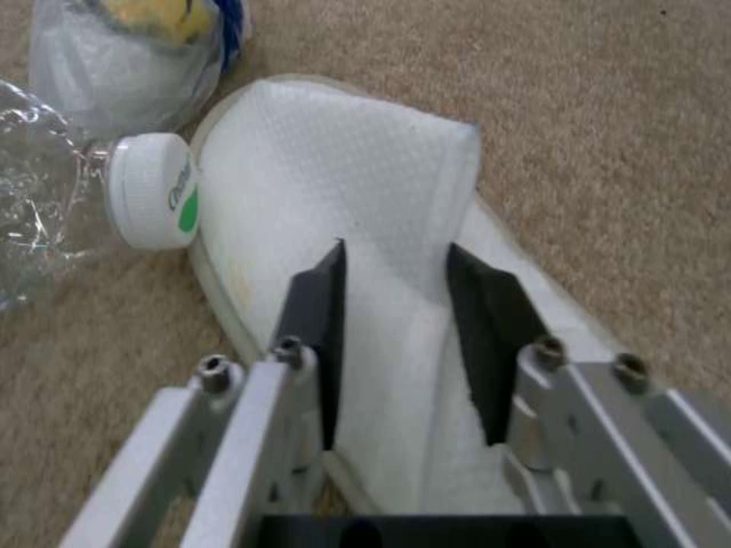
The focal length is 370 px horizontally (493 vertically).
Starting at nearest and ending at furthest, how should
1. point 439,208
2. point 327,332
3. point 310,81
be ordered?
point 327,332, point 439,208, point 310,81

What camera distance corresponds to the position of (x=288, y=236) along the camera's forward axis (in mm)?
156

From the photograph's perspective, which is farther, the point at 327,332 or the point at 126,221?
the point at 126,221

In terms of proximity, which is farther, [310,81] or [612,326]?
[310,81]

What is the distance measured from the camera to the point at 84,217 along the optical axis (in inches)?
6.51

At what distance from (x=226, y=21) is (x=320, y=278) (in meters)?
0.171

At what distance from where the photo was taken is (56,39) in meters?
0.176

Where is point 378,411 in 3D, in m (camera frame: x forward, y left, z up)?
(0.130, -0.004, -0.036)

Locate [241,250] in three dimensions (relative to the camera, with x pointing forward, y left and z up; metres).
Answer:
(0.160, 0.054, 0.007)

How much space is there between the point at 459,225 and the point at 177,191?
11.9cm

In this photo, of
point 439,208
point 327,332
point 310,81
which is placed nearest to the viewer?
point 327,332

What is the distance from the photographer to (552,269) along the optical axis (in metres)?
0.166

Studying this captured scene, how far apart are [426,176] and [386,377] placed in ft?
0.195

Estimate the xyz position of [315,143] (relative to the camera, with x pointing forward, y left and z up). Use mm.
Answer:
(165, 23, 43)

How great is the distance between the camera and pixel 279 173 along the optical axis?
0.549ft

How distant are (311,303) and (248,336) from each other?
5.5 cm

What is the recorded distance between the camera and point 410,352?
0.134 m

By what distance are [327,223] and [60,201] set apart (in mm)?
120

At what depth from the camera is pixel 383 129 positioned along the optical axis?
150mm

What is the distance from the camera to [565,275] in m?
0.165

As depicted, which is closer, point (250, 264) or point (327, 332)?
point (327, 332)

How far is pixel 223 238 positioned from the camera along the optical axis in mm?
167

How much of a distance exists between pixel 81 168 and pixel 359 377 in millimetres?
145
